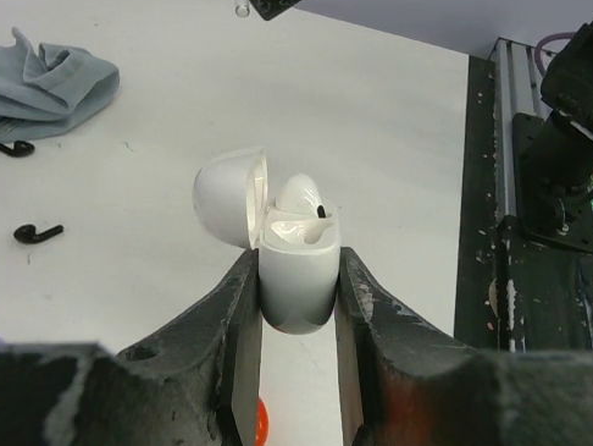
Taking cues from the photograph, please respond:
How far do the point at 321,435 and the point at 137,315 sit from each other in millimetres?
142

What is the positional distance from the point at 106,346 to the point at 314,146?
0.261m

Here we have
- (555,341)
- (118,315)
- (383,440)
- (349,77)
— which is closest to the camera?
(383,440)

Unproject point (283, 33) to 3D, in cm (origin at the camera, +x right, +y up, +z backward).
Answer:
(-1.7, 24.8, -61.1)

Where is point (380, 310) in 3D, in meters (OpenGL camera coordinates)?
(0.016, -0.017, -0.095)

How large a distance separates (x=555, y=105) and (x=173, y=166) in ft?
1.109

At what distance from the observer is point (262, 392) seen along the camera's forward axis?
301 millimetres

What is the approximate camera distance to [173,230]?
14.81 inches

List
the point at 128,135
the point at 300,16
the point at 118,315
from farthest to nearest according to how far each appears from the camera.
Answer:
the point at 300,16 > the point at 128,135 > the point at 118,315

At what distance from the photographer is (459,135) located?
0.516 m

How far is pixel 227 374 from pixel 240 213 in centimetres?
4.6

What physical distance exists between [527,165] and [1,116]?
49.1 cm

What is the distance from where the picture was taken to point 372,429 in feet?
0.240

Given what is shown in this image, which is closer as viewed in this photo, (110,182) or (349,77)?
(110,182)

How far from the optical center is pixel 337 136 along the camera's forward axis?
483 mm

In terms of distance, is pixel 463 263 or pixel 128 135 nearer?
pixel 463 263

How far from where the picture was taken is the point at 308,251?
0.110 m

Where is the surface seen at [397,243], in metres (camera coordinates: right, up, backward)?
(0.084, -0.017, -0.398)

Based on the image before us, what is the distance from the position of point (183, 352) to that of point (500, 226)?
0.413m

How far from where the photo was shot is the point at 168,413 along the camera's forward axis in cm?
5.0

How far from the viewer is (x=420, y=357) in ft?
0.229

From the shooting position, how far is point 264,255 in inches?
4.48

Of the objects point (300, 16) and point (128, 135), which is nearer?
point (128, 135)
